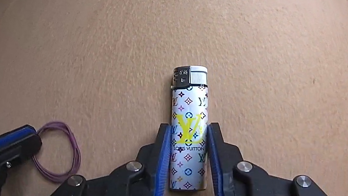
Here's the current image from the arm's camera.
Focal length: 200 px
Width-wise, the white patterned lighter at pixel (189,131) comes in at 2cm.
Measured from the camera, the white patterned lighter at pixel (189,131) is 11cm away.
